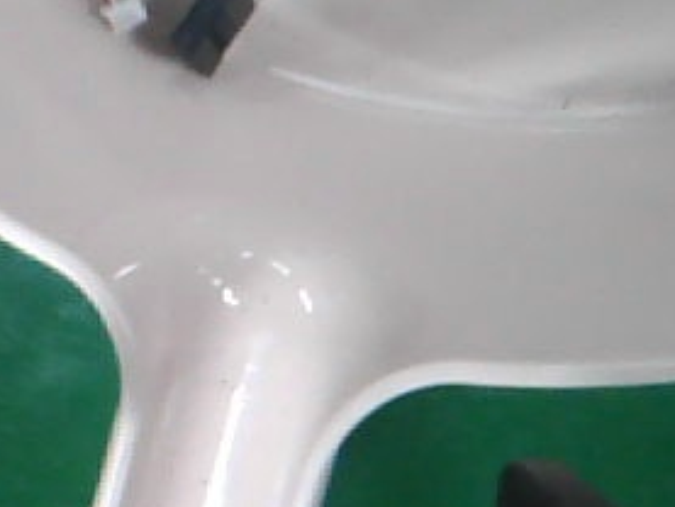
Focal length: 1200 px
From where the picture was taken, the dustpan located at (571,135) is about 19.3 cm away.
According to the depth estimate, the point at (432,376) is 15.0 cm from the camera.
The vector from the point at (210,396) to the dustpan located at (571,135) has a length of 7.2 cm.
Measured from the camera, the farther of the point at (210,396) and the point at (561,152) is the point at (561,152).
